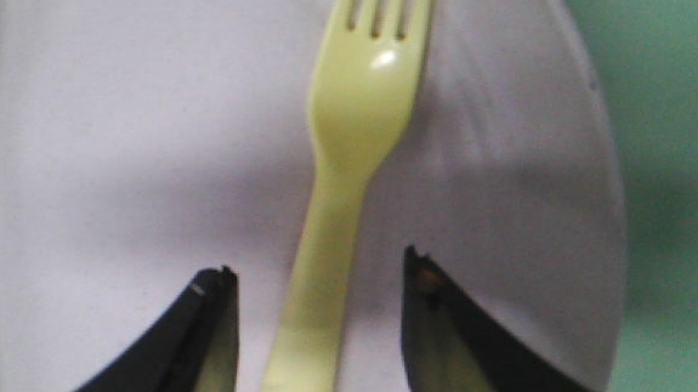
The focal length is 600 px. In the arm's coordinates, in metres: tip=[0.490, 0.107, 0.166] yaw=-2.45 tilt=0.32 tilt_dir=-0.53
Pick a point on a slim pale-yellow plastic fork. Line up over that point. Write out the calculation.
Slim pale-yellow plastic fork: pixel (375, 41)
Going straight down, the gripper lands at: (334, 268)
Offset right in the image ~ 0.011 m
Offset up in the image ~ 0.056 m
Image right, in the arm's axes = (cos(yaw), sin(yaw)) = (cos(-2.45), sin(-2.45)) = (-0.770, -0.638)
Image up, in the arm's axes = (-sin(yaw), cos(yaw)) = (0.638, -0.770)
Move = offset right * image right + offset up * image up = 0.011 * (-0.770, -0.638) + 0.056 * (0.638, -0.770) = (0.027, -0.050) m
Goal = tip + move = (0.490, 0.107) + (0.027, -0.050) = (0.517, 0.057) m
Distance to move = sqrt(0.027**2 + (-0.050)**2) = 0.057 m
Already lined up (within 0.02 m)? 0.057 >= 0.02, so no
